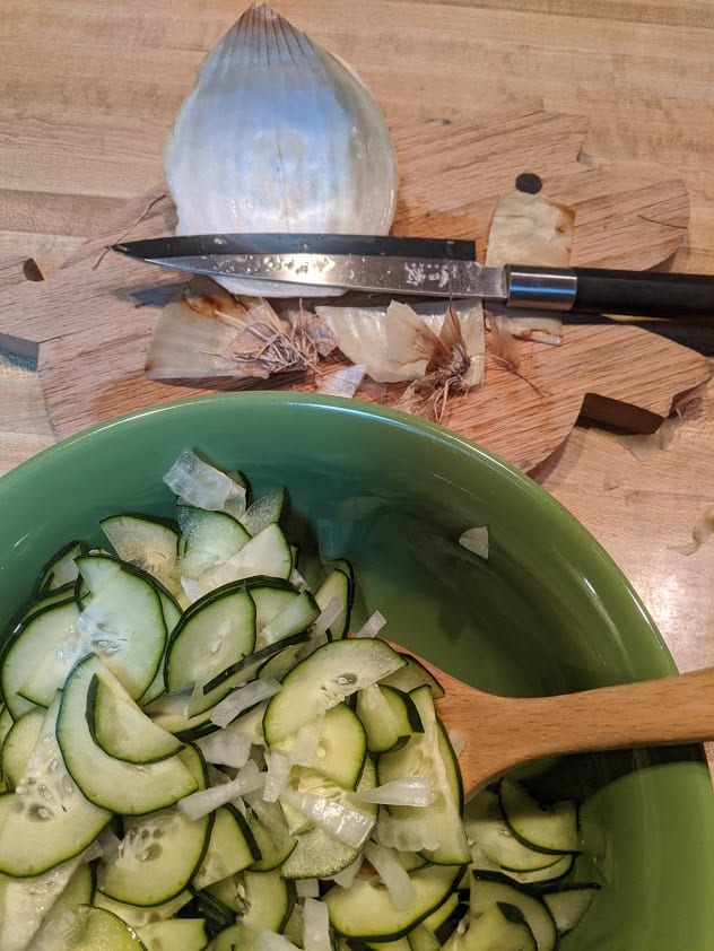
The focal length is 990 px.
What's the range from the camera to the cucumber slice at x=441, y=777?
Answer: 28.1 centimetres
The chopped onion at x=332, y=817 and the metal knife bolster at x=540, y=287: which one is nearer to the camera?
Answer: The chopped onion
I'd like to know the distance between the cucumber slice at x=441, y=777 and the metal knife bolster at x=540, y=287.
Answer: 19.7 centimetres
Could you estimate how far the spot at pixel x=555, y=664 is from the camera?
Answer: 30.8 centimetres
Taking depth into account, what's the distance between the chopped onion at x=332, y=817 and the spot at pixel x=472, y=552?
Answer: 9.3 centimetres
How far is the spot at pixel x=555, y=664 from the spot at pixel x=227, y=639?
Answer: 10.3 centimetres
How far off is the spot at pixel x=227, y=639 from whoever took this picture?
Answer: 28.4 centimetres
